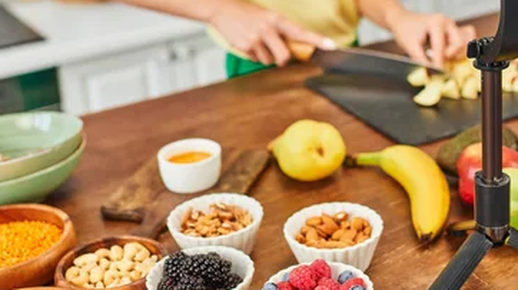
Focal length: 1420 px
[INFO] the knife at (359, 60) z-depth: 73 in.
